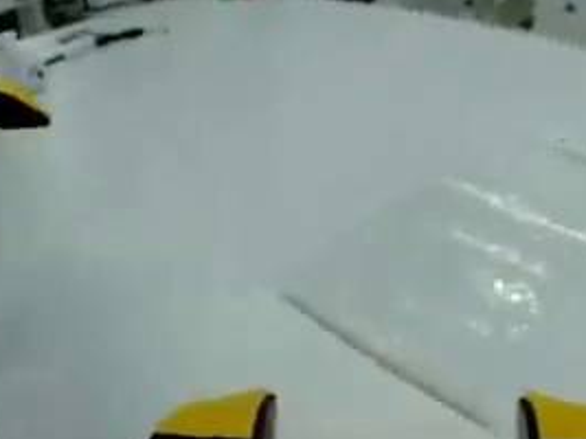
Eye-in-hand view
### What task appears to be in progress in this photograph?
A gripper appears to be positioned to handle a clear plastic item lying on a white surface, although the exact task is not certain.

### Figure out whether the bag @ [532, 260] or the point at [426, 413] is nearer the camera. Tell me briefly.
The point at [426, 413] sits closer.

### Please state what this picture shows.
The picture shows a broad white surface with a shiny, transparent plastic item that resembles a bag on the right, yellow and black gripper parts at the edges, and some blurry objects in the background.

### How far does the camera sit from the point at [93, 38]? Tell me briefly.
About 107.7 cm from the camera.

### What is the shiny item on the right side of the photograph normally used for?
It resembles a plastic bag, which is normally used for holding and protecting other items.

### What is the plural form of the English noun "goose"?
The plural form of "goose" is "geese".

### Tell me how far into the scene the point at [523, 51] sits, measured from the camera. Tell me briefly.
Maybe 84.5 cm.

